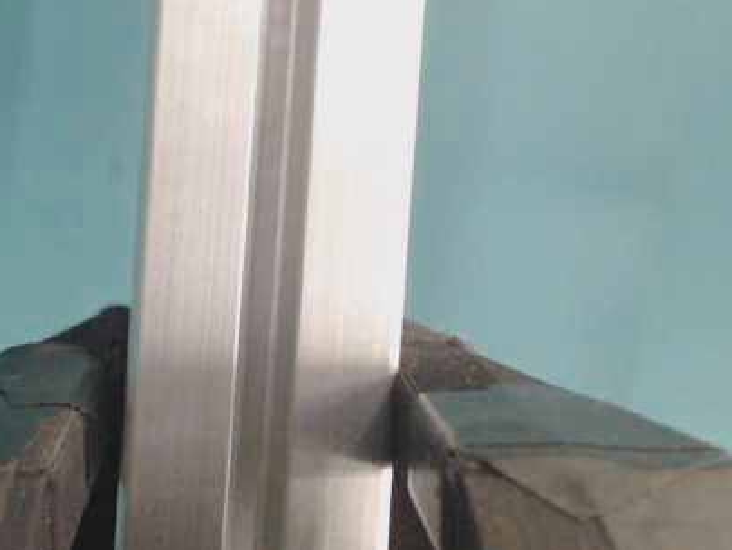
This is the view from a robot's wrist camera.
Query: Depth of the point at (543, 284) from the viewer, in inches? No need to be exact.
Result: That's 17 inches.
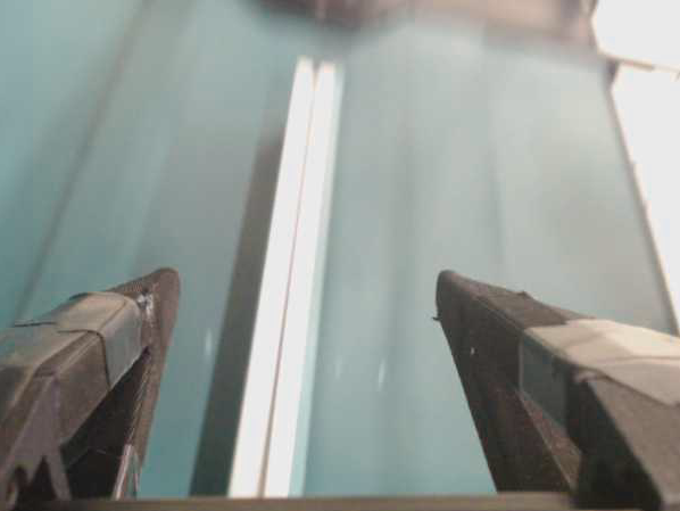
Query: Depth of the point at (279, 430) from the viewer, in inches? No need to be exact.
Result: That's 17 inches.
